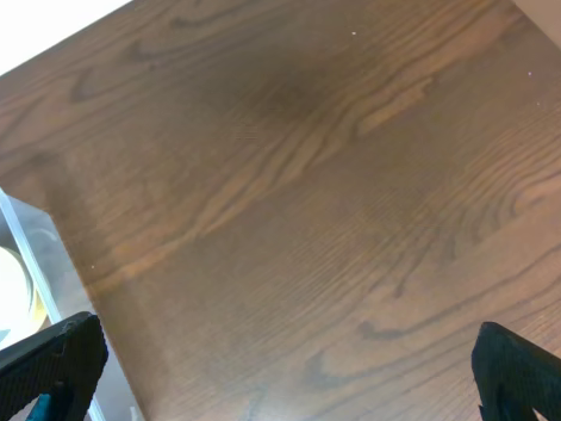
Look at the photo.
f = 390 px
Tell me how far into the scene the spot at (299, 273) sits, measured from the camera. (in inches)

It's about 17.3in away.

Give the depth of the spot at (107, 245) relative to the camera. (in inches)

Its depth is about 18.3in.

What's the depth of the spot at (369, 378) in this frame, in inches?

16.1in or so.

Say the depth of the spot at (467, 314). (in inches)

Approximately 16.4in.

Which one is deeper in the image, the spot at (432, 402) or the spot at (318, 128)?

The spot at (318, 128) is further away.

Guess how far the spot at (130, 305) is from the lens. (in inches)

Approximately 17.6in.

